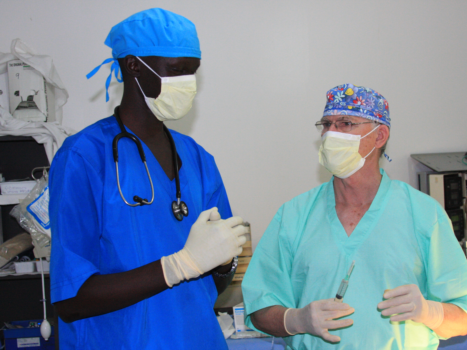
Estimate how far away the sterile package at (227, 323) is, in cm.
207.0
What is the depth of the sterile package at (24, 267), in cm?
209.2
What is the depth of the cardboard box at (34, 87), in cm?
227.5
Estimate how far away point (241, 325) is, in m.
2.04
